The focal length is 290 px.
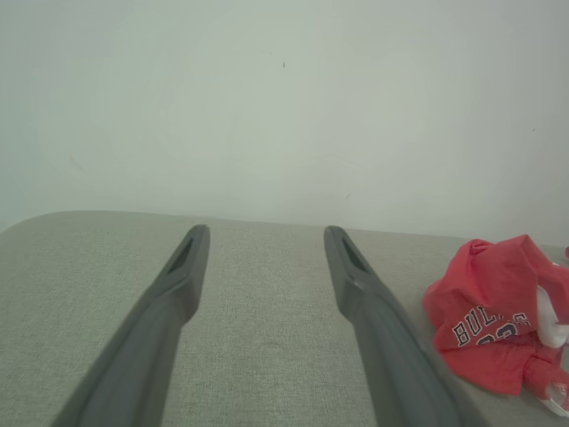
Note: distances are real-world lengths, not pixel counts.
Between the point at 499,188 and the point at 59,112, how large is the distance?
968 mm

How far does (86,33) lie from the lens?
0.460 meters

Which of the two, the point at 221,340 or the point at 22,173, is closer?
the point at 221,340

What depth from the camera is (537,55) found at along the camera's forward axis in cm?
59.5

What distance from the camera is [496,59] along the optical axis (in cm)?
58.7

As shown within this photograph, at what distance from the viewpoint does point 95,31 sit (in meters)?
0.461

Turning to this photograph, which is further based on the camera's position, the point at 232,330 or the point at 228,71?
the point at 228,71

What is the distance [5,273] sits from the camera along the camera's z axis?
28.2 cm

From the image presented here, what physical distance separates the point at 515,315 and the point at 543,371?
6.7 centimetres

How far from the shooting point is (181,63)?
0.505 m

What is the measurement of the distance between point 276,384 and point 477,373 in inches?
6.62

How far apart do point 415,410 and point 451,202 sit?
2.467 feet

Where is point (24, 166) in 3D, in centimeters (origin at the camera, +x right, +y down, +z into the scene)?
(-53.9, -9.6, 53.6)

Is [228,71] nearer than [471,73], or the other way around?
[228,71]

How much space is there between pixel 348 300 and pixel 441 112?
653 millimetres

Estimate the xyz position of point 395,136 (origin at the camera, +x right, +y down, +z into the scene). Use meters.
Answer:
(0.230, -0.161, 0.621)

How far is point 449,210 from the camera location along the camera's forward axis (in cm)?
71.9

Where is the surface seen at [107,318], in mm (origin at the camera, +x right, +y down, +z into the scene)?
(-160, 96, 247)

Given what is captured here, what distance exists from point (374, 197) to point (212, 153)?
374mm

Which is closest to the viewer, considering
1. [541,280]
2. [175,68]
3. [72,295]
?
[541,280]

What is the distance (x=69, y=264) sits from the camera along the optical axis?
12.11 inches

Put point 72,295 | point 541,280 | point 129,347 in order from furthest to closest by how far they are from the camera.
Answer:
point 72,295, point 541,280, point 129,347

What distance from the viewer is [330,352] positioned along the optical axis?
256 mm
